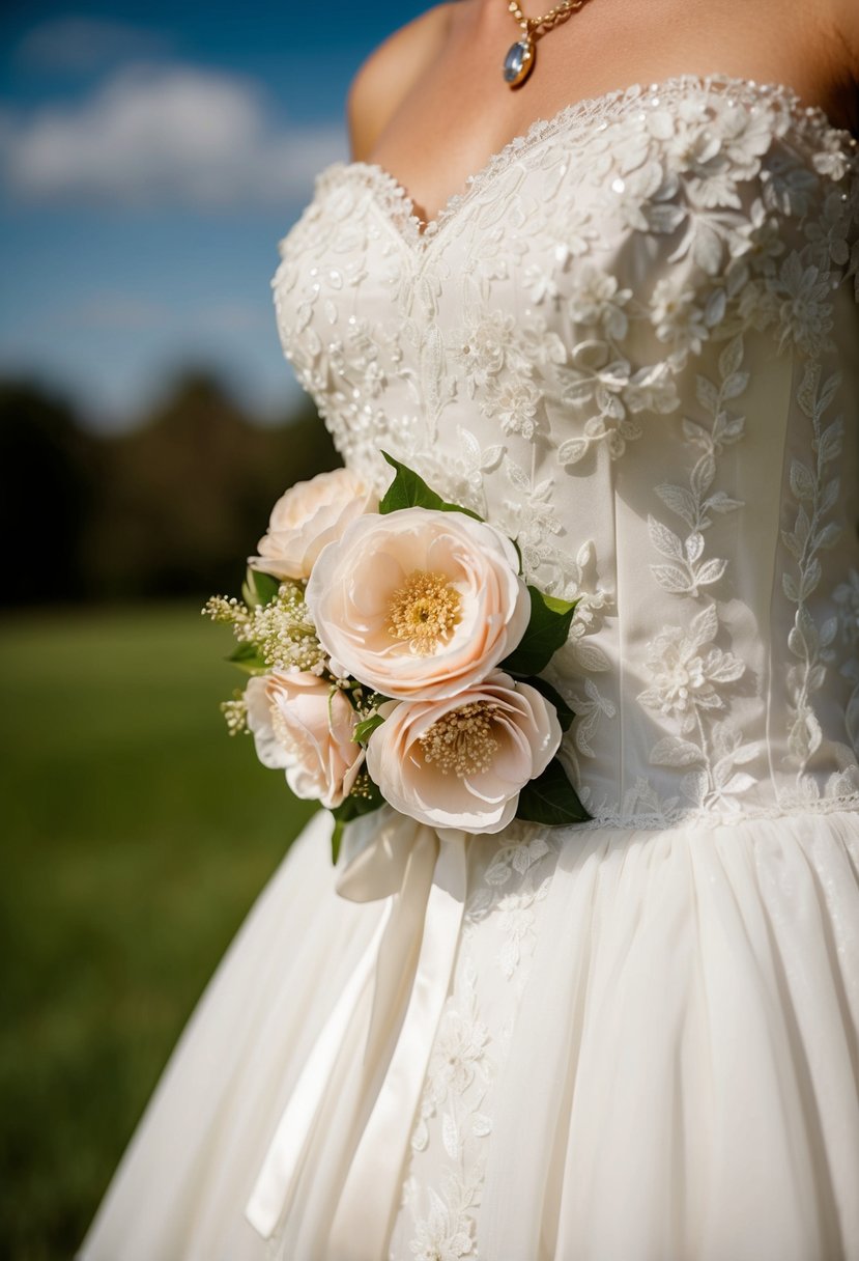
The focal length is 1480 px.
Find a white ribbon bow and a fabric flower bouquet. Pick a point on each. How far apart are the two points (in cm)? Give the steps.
White ribbon bow: pixel (385, 1037), depth ≈ 67.3 cm
Fabric flower bouquet: pixel (399, 660), depth ≈ 61.5 cm
Gap across the image ≈ 17.3 cm
Depth gap = 67.3 - 61.5 = 5.8 cm
Total distance = sqrt(gap across the image^2 + depth gap^2) = sqrt(17.3^2 + 5.8^2) = 18.2 cm
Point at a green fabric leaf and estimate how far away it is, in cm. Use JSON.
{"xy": [414, 494], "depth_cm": 65.2}
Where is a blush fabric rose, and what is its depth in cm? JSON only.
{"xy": [419, 601], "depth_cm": 62.7}
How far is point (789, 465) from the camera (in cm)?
64.1
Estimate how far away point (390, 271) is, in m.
0.692
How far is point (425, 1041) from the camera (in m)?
0.655
